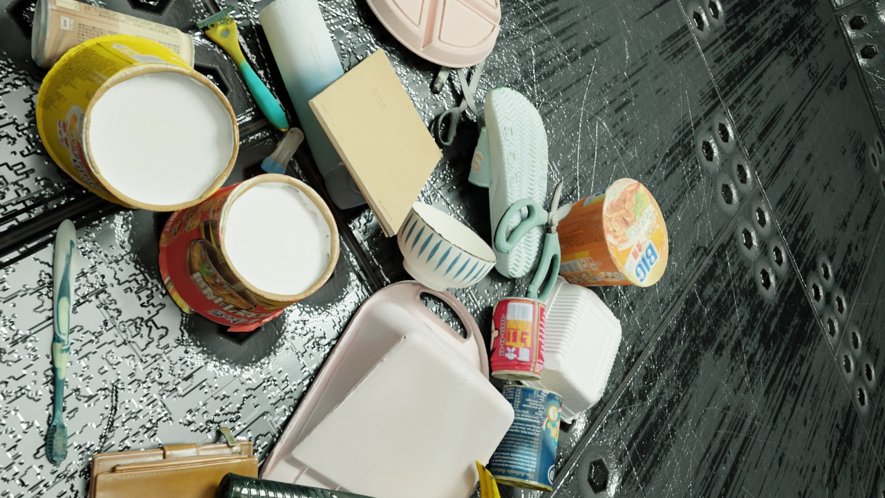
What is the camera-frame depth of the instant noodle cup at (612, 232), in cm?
89.8
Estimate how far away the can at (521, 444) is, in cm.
75.5
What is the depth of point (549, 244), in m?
0.804
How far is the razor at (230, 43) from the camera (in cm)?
63.5
